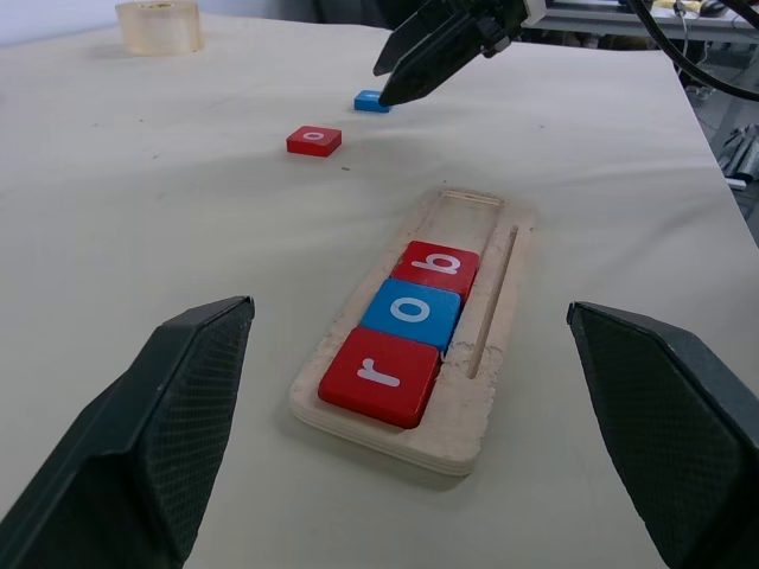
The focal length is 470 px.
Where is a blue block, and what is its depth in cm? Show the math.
Pixel: (409, 311)
Endpoints: (374, 299), (454, 324)
Apparent size = √((454 − 374)² + (324 − 299)²) = 84 px
Real size ≈ 2.9 cm
Depth = focal length × real size ÷ apparent size = 470 × 2.9 ÷ 84 = 16.2 cm
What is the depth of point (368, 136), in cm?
31.7
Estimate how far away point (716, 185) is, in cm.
28.3
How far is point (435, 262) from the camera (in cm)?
18.5
